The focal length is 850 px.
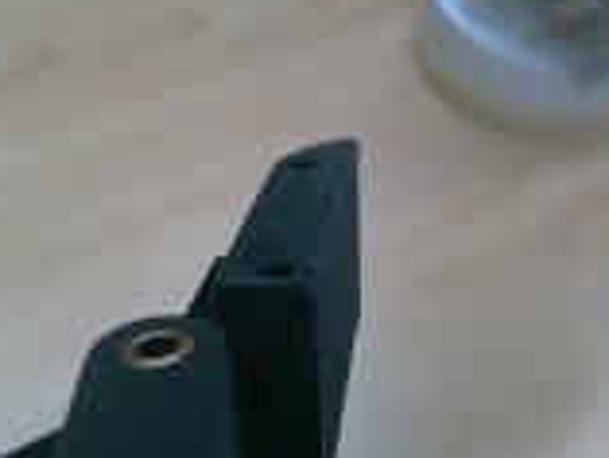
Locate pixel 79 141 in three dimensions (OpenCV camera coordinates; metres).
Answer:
(-0.054, -0.022, 0.216)

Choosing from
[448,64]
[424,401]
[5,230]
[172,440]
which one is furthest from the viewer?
[448,64]

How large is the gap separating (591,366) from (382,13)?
5.03 inches

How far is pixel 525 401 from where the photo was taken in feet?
0.585

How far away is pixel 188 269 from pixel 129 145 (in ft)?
0.134

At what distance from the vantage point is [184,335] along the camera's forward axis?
2.91 inches

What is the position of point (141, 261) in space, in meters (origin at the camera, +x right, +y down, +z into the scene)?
(-0.035, 0.007, 0.195)

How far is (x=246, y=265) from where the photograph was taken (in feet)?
0.259

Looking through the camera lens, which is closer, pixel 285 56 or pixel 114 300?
pixel 114 300

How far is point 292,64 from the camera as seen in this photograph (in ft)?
0.784

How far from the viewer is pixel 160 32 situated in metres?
0.244

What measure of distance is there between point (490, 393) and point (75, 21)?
0.506 ft

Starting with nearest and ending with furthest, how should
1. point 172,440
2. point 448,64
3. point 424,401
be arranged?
point 172,440 → point 424,401 → point 448,64

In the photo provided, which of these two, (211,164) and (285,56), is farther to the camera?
(285,56)

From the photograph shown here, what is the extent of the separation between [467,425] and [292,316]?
10.9 centimetres

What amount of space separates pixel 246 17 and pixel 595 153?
109 mm

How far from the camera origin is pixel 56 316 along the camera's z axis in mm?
186

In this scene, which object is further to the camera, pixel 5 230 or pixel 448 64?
pixel 448 64

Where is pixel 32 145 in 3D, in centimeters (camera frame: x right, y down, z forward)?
(-6.5, -2.1, 21.5)

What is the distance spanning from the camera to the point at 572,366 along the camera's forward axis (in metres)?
0.184

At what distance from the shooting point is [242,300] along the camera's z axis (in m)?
0.077

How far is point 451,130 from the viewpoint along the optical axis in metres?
0.227

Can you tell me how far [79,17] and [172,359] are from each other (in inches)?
7.67
